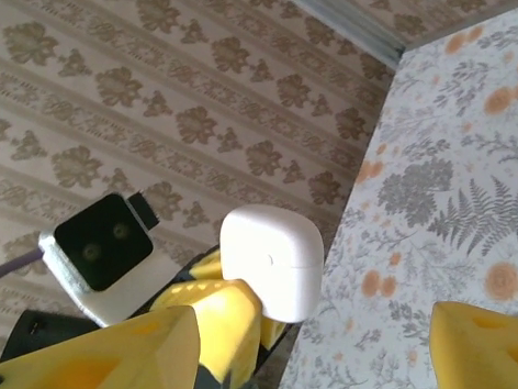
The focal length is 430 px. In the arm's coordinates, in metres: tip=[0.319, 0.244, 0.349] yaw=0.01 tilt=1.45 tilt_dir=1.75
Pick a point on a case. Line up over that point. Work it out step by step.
Case: at (274, 260)
Going straight down, the gripper lands: right of the image
Gap right in the image ≈ -0.043 m
Gap up in the image ≈ 0.054 m
Image right, in the arm's axes = (cos(yaw), sin(yaw)) = (cos(0.01), sin(0.01)) = (1.000, 0.010)
Image up, in the arm's axes = (-sin(yaw), cos(yaw)) = (-0.010, 1.000)
Move = gap right × image right + gap up × image up = -0.043 × (1.000, 0.010) + 0.054 × (-0.010, 1.000) = (-0.044, 0.054) m
Goal = tip + move = (0.319, 0.244) + (-0.044, 0.054) = (0.275, 0.298) m
Length of the move = √((-0.044)² + 0.054²) = 0.070 m
Lined up to begin with (within 0.02 m)? 0.070 ≥ 0.02, so no
